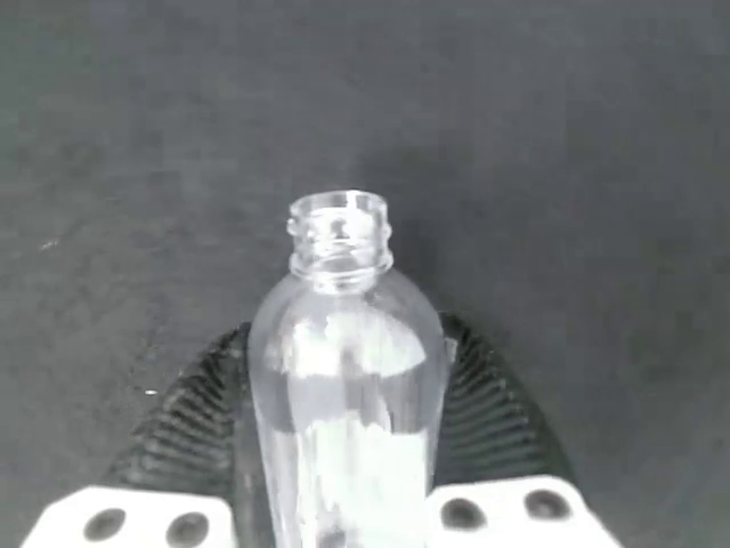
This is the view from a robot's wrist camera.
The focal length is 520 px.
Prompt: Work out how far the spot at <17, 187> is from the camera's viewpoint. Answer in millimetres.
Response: 119

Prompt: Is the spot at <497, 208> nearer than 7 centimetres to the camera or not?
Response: nope

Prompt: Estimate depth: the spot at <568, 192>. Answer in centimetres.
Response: 11.9

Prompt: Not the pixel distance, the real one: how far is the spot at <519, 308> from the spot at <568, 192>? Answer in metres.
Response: 0.031

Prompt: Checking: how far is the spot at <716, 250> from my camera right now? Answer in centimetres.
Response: 12.4

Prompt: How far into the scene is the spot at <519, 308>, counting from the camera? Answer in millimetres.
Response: 131

